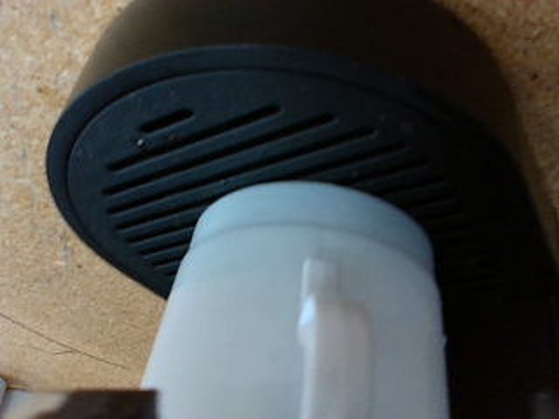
- camera depth of the cup at <262, 297>: 10.4 cm.
- camera depth of the spot at <254, 198>: 12.1 cm.
- camera depth of the slotted black tray at <210, 149>: 11.5 cm.
- camera depth of the spot at <435, 27>: 10.6 cm.
